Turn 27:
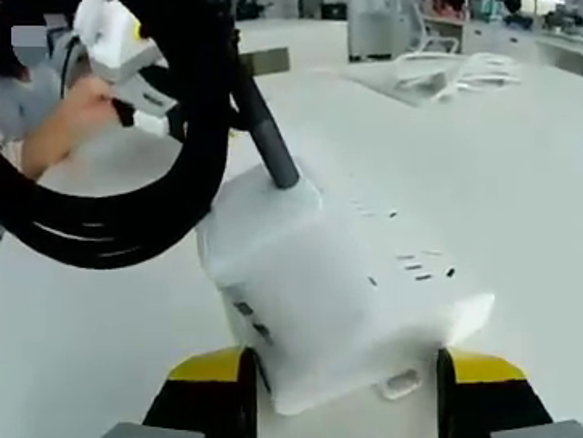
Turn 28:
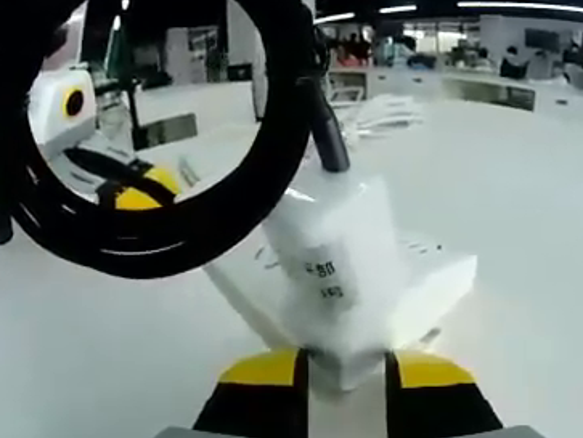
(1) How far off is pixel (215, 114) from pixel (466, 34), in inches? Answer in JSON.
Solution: {"value_in": 162.2}
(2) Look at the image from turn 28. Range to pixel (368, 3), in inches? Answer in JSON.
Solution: {"value_in": 168.7}
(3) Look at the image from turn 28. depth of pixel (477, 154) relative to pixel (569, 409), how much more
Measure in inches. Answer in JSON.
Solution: {"value_in": 12.4}
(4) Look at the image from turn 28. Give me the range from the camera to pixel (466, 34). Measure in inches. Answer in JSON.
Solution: {"value_in": 156.4}
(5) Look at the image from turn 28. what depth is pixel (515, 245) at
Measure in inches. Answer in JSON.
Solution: {"value_in": 7.9}
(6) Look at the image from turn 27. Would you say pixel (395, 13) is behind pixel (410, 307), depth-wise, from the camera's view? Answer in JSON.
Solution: {"value": true}
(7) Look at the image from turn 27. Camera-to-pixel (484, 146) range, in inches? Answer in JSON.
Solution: {"value_in": 11.3}
